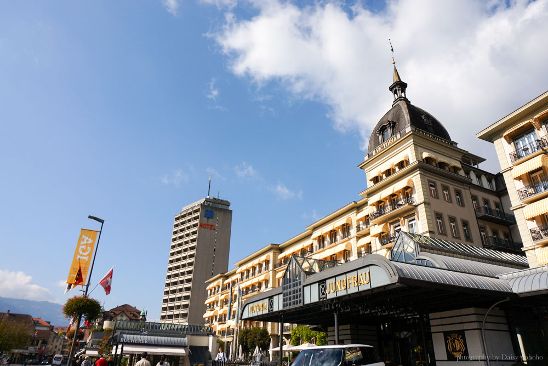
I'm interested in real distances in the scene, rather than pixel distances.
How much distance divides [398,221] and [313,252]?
1664 cm

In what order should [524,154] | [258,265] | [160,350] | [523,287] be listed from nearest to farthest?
1. [523,287]
2. [524,154]
3. [160,350]
4. [258,265]

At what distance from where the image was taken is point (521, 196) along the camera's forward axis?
26156 mm

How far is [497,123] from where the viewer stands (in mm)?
27859

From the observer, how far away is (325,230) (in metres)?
44.5

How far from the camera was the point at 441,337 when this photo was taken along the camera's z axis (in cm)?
1819

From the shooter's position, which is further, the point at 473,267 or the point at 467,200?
the point at 467,200

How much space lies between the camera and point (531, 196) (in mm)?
25219

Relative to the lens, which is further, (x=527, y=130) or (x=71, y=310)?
(x=527, y=130)

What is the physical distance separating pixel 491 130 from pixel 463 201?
8.35 meters

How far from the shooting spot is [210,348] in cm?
3978

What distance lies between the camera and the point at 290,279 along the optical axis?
22188mm

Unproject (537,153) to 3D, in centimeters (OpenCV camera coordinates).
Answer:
(1859, -207, 2512)

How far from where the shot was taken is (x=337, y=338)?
15.9 m

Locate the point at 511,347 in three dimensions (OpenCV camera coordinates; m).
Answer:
(11.11, 7.70, 16.72)

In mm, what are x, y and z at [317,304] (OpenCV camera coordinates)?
(2364, 6700, 19594)

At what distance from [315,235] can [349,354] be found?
1372 inches

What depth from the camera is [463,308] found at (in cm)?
1764

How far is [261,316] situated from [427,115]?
27098 mm

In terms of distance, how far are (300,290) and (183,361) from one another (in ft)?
75.1

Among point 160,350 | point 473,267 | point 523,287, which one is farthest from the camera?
point 160,350

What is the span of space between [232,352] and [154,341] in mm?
12671

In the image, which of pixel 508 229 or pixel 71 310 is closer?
pixel 71 310
